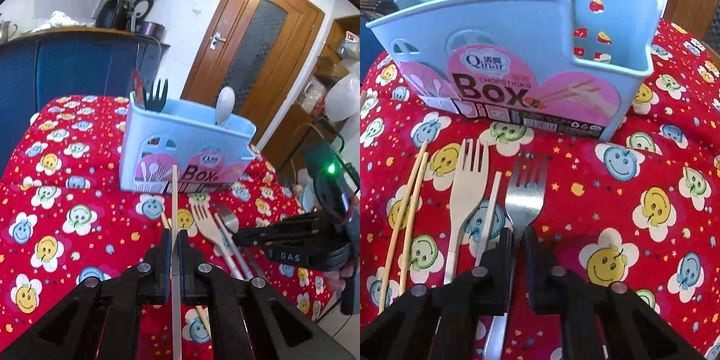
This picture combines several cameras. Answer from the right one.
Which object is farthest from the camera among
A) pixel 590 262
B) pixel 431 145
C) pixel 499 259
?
pixel 431 145

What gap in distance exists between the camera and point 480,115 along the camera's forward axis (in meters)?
0.153

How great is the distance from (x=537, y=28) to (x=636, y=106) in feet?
0.439

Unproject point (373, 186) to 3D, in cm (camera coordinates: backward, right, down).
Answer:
(-13.7, -15.4, 0.5)

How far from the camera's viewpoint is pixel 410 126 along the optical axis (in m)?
0.155

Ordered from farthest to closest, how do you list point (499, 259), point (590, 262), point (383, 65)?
point (383, 65)
point (590, 262)
point (499, 259)

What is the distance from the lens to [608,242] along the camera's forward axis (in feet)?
0.393

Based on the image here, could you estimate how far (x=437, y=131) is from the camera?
150 millimetres

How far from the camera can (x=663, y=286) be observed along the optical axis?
10.7 centimetres

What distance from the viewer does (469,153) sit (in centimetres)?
13.6

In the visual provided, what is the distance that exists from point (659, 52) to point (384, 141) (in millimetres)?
340

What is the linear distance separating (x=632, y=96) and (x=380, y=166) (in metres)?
0.210

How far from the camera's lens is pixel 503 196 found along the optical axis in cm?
13.0

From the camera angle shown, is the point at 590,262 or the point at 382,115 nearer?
the point at 590,262

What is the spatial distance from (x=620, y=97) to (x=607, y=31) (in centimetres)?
5.9

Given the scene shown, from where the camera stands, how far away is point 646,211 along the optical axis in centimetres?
12.5

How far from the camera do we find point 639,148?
0.161 m

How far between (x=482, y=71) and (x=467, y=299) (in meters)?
0.118

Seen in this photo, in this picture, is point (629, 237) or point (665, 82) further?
point (665, 82)

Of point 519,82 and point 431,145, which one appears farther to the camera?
point 431,145

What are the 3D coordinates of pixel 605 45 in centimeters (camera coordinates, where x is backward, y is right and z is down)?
(-11.9, 5.3, -10.1)

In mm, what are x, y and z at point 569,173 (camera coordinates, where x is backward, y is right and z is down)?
(-135, 20, -5)

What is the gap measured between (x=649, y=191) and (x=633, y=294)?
0.278ft
